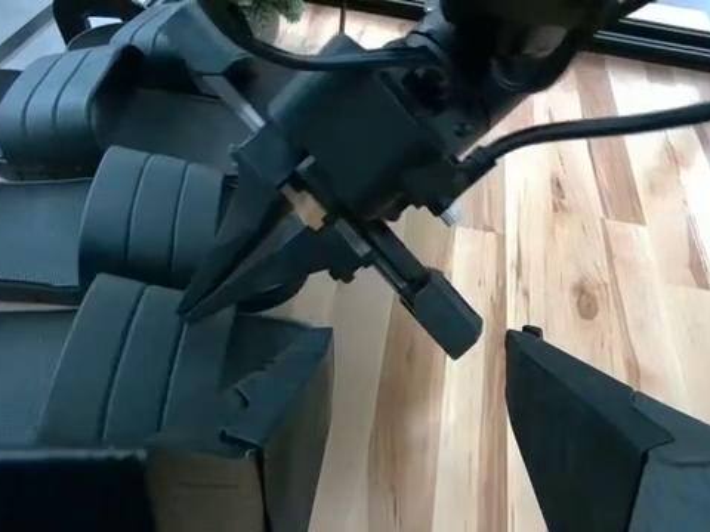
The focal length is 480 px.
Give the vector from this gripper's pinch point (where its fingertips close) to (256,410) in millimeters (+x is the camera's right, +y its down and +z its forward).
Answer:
(-30, 0, -40)

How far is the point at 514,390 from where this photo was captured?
3.73 inches

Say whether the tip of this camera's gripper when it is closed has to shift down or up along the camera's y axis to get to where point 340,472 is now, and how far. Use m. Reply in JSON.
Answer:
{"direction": "down", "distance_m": 0.109}

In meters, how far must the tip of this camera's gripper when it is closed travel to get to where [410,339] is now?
0.25

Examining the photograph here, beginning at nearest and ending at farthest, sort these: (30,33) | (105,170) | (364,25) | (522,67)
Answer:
(522,67) → (105,170) → (364,25) → (30,33)

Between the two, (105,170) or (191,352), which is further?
(105,170)

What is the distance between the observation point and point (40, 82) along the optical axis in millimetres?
337

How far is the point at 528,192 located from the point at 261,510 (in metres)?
0.45

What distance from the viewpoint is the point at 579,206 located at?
1.469 ft

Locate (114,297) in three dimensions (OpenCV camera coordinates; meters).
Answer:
(-0.119, 0.016, 0.245)

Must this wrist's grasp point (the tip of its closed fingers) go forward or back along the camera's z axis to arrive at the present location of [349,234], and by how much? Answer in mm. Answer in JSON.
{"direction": "forward", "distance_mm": 99}

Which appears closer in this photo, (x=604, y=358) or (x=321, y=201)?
(x=321, y=201)

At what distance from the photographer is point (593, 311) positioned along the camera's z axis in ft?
1.24

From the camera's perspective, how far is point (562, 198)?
1.483 ft

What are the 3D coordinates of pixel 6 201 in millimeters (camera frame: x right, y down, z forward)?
(-216, -40, 309)

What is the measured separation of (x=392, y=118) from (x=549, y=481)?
136 mm

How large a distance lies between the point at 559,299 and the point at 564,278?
0.02 meters

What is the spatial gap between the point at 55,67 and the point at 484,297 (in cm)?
35.5

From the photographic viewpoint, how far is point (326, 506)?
0.29 m

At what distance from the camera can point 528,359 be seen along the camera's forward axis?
87 millimetres

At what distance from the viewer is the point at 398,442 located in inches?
12.24

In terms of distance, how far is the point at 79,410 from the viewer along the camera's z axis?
0.718ft

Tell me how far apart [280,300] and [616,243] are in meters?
0.31

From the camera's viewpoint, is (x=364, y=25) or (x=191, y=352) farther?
(x=364, y=25)

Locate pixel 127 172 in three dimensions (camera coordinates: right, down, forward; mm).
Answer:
(-129, -54, 281)

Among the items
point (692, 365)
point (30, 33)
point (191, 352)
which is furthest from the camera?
point (30, 33)

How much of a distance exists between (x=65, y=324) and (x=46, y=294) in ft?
0.07
